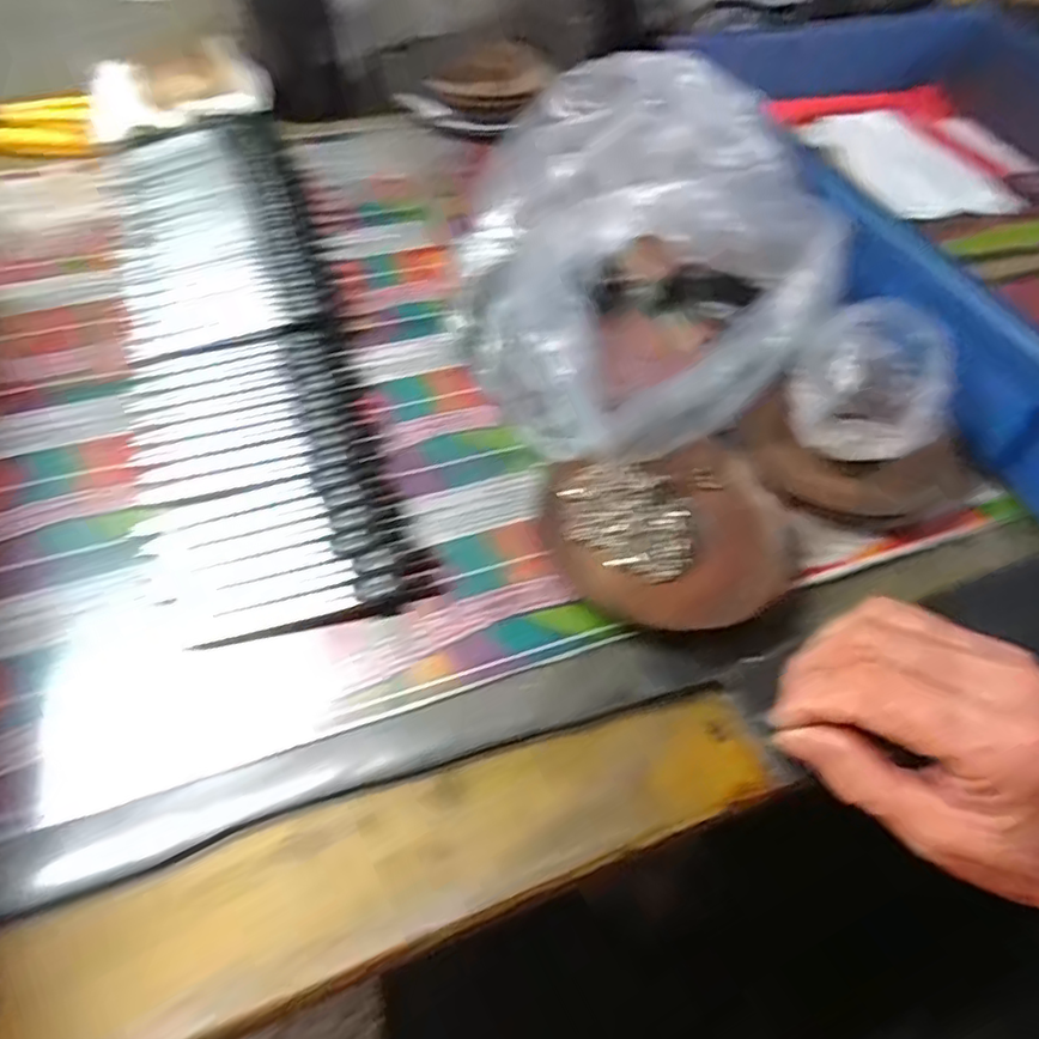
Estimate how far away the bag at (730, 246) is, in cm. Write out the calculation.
Opposite edges: (647, 52), (647, 457)
Real size ≈ 21.8 cm
Size in the image = 457 - 52 = 405 px
Focal length ≈ 730 px
Distance from the camera = focal length * real size / size in the image = 730 * 21.8 / 405 = 39.3 cm
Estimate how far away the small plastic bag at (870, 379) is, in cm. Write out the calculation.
Opposite edges: (787, 379), (954, 379)
Real size ≈ 8.5 cm
Size in the image = 954 - 787 = 167 px
Distance from the camera = focal length * real size / size in the image = 730 * 8.5 / 167 = 37.2 cm
